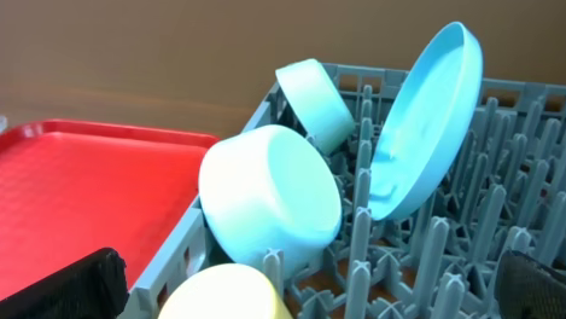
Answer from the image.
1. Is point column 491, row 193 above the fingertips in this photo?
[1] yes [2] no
[1]
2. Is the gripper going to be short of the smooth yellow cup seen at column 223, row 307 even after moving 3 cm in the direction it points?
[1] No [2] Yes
[2]
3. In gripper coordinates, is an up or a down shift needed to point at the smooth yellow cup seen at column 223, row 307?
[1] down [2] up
[1]
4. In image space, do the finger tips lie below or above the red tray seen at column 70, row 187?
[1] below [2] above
[1]
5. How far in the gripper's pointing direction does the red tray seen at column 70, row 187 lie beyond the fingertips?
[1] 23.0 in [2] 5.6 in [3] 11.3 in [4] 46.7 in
[3]
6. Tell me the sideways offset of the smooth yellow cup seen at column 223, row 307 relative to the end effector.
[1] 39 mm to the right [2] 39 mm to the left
[2]
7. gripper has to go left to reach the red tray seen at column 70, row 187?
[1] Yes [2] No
[1]
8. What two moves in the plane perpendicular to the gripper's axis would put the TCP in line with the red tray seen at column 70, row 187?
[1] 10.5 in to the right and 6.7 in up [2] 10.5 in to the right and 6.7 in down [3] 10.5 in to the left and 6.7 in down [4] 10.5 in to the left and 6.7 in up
[3]
